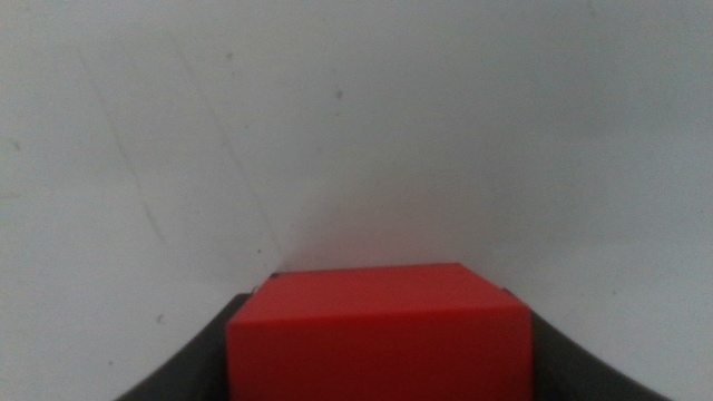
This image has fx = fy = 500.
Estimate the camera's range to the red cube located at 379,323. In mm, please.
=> 91 mm.
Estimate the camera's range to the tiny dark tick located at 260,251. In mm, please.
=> 134 mm.
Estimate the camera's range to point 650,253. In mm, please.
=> 148 mm.
